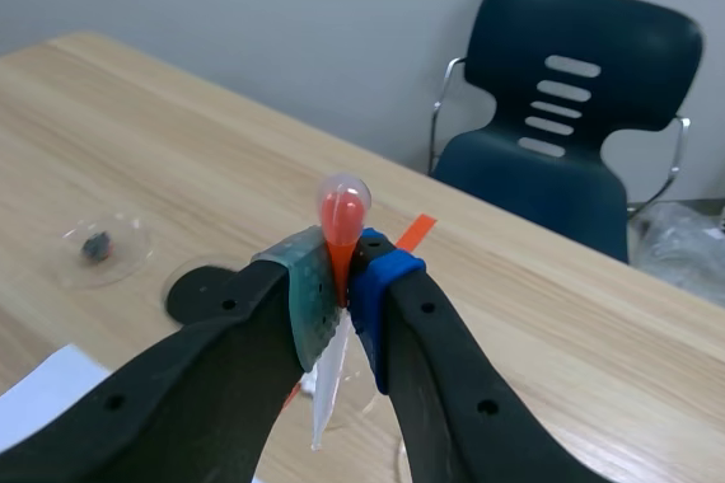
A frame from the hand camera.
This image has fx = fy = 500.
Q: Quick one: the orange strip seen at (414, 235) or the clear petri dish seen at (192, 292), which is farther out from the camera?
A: The orange strip.
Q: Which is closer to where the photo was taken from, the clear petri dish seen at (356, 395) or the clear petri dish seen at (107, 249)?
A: The clear petri dish seen at (356, 395).
